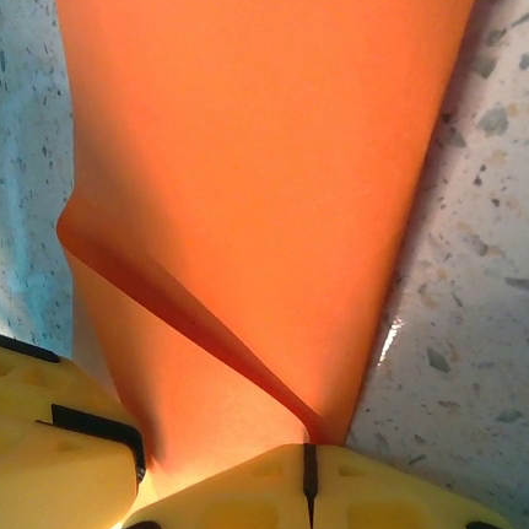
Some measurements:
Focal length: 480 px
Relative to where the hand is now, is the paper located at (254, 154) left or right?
Pretty sure it's left.
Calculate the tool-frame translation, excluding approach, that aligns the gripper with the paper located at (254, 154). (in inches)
Move 0.4 in left and 2.2 in up.
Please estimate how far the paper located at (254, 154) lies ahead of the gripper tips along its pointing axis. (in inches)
About 0.8 in along the axis.
